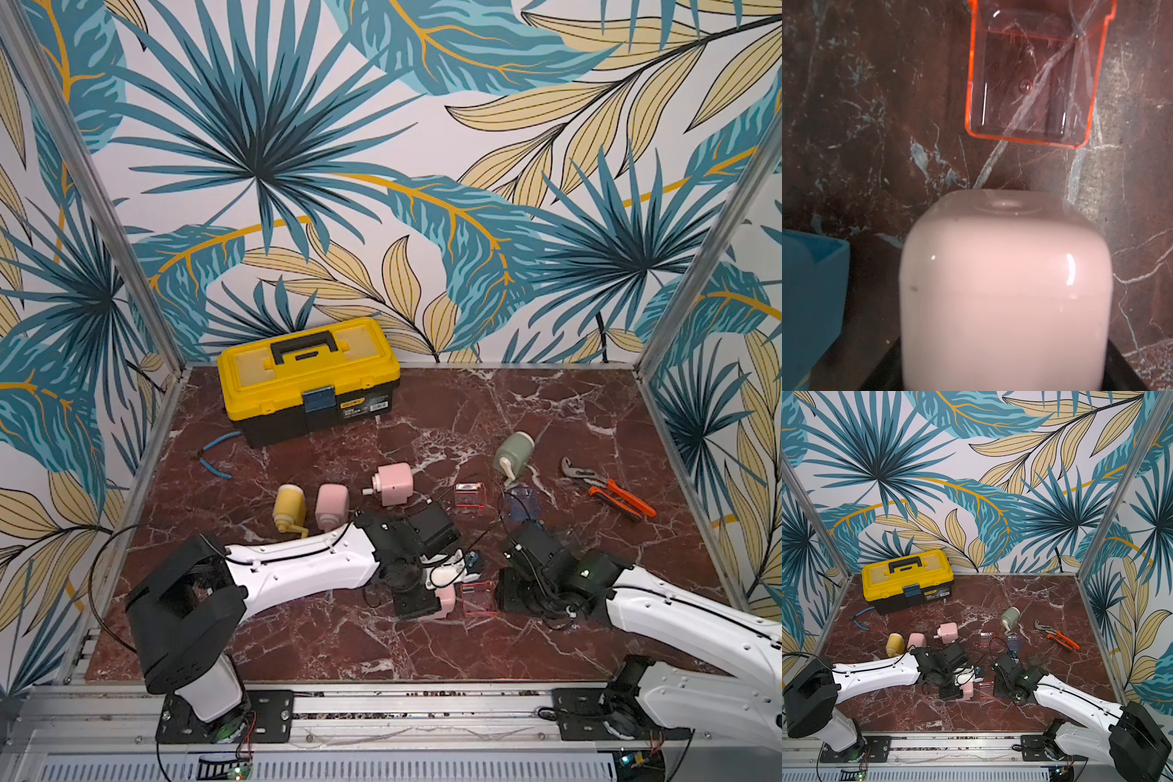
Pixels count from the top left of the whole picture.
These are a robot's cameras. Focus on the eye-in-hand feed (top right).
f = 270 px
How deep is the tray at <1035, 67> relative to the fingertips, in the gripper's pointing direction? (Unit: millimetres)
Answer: Along the gripper's pointing direction, the tray at <1035, 67> lies ahead of the fingertips by 79 mm.
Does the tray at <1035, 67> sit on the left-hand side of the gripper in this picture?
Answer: no
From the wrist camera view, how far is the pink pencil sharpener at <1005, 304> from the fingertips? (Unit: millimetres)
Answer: The gap between the jaw tips and the pink pencil sharpener at <1005, 304> is about 41 mm.
